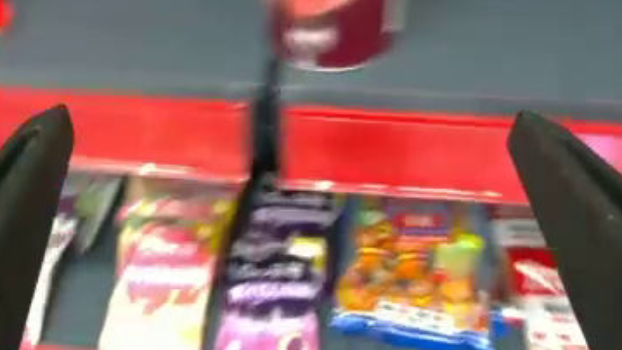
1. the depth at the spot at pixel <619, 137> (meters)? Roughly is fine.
0.25 m
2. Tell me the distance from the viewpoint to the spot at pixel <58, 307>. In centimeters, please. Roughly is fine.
65 cm
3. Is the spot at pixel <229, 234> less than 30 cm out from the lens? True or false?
false
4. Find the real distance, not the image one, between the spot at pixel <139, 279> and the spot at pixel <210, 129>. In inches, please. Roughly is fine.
17 in
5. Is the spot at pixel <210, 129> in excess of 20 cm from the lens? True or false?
true
